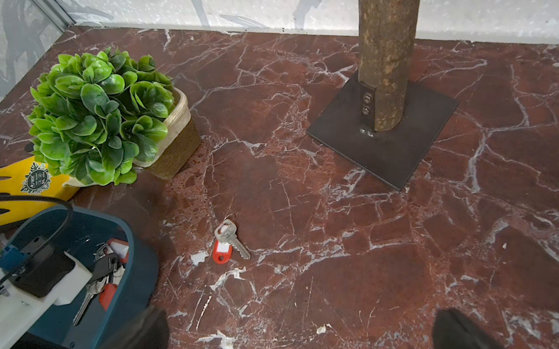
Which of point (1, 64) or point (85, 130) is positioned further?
point (1, 64)

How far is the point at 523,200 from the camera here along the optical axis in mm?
279

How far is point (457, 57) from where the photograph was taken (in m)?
0.374

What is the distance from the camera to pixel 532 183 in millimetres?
283

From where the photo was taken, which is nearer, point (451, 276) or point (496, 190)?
point (451, 276)

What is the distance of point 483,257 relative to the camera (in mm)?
268

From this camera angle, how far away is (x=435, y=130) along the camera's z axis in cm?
33.4

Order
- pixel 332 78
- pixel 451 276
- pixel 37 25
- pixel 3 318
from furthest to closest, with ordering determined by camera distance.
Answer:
pixel 37 25 > pixel 332 78 > pixel 451 276 > pixel 3 318

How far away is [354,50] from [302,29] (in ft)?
0.408

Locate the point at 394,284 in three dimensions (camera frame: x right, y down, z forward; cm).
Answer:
(11.5, 10.2, 27.9)

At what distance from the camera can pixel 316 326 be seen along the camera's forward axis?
0.281m

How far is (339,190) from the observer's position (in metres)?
0.335

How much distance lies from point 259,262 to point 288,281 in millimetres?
40

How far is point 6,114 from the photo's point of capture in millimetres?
567

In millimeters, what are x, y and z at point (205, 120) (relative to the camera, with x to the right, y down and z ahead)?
(-110, -78, 437)

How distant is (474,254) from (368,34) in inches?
8.86

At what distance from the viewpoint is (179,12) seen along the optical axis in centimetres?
57.4

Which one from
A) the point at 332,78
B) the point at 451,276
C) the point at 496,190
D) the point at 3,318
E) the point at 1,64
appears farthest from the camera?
the point at 1,64

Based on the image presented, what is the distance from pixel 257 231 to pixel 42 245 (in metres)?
0.190

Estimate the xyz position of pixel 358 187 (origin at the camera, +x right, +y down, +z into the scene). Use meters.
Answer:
(0.095, 0.015, 0.331)

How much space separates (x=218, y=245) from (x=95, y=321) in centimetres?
15.1

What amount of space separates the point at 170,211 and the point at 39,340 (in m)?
0.159

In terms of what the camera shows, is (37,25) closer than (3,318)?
No
